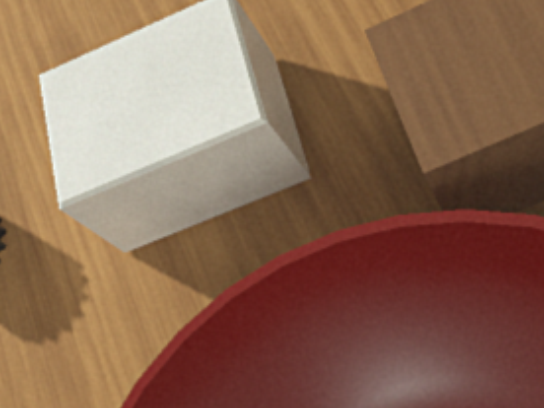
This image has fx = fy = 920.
the block near (170, 125) distance from the cube near (495, 93):
9.2 centimeters.
range to the cube near (495, 93):
22.5 centimeters.
camera depth of the block near (170, 125):
26.2 centimeters.
the spot at (77, 296) distance from viewpoint:
30.1 centimeters.
the spot at (42, 255) to the spot at (444, 73) depth separation:
8.0 centimeters.
